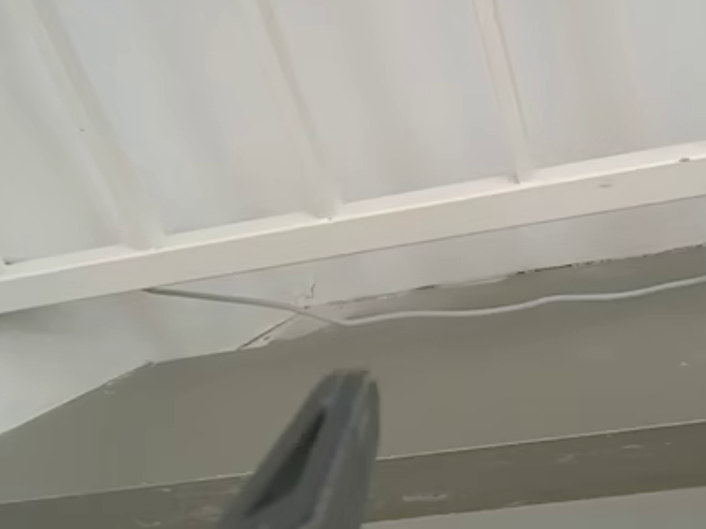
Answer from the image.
Question: depth from camera for point (x=36, y=470)
Answer: approximately 100.9 centimetres

Question: Depth estimate for point (x=665, y=81), please.
Answer: approximately 96.7 centimetres

Question: How far is point (x=150, y=107) from me, looking through this camera?
Answer: approximately 113.2 centimetres

Question: Please estimate how far point (x=470, y=229) lies from point (x=150, y=107).
Answer: approximately 48.6 centimetres

Question: depth of point (x=470, y=229)
Answer: approximately 82.9 centimetres

Question: How far is point (x=642, y=49) located from point (x=36, y=470)?
Answer: approximately 80.6 centimetres

